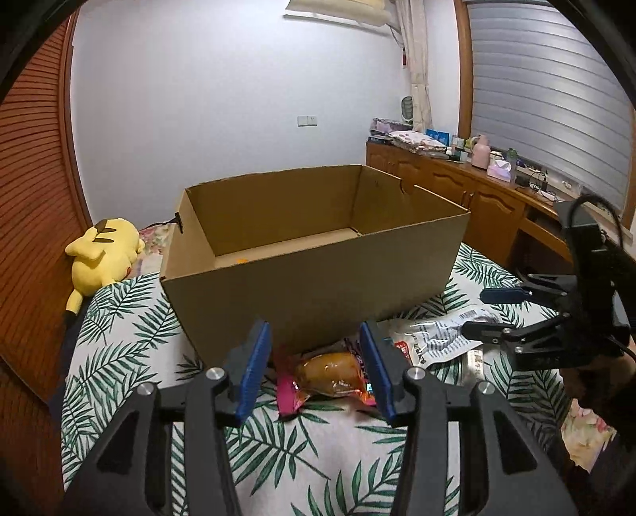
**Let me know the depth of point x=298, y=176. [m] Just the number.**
0.376

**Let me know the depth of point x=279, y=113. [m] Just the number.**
1.669

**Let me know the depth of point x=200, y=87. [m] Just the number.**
1.292

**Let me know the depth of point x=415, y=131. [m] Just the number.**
1.714

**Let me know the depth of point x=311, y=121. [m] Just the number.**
1.803

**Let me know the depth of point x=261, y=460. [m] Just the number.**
0.141

